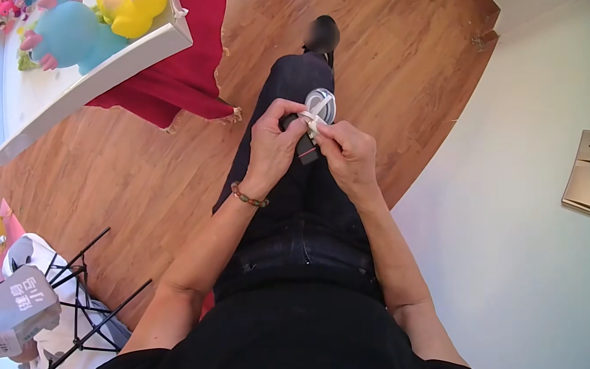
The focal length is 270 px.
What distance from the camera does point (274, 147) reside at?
0.330 meters

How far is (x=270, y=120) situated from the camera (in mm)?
333

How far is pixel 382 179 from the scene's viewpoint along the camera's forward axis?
1.026m

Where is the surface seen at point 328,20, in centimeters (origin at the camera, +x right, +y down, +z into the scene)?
(13.7, -52.8, 75.4)

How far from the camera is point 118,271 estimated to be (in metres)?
1.048

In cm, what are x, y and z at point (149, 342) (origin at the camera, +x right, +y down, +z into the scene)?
(-13.7, 16.2, 20.5)

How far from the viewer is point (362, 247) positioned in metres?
0.402

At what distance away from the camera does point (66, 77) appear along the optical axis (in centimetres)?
21.7

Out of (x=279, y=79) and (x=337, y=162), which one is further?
(x=279, y=79)

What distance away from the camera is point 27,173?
980mm

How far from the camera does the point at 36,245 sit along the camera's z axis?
954mm

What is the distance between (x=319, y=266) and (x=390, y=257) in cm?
10.4

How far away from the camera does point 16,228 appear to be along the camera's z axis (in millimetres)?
997

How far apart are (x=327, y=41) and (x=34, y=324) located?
139.3 centimetres

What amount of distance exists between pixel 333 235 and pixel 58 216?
4.704 ft

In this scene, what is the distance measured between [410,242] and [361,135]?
50.4 cm

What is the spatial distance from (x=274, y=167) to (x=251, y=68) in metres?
0.758

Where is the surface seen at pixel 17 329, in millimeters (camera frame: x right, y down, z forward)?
(-872, 490, 406)

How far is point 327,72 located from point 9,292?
3.975ft
